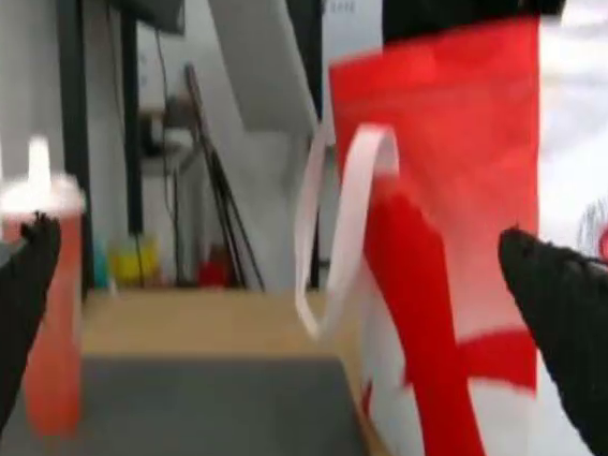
estimated 3D distance, point <336, 21> to point <412, 313> - 2.602 meters
point <476, 402> → point <213, 75> length - 2.947 meters
depth at point <256, 2> - 1.824 meters
point <213, 75> vs point <401, 177> closest - Point <401, 177>
point <336, 21> range from camera - 2.817 meters
Euclidean distance point <550, 104> to point <401, 177> - 0.089 meters
point <476, 402> depth estimate - 0.332 meters
farthest of point <550, 104> and point <412, 313> - Point <412, 313>
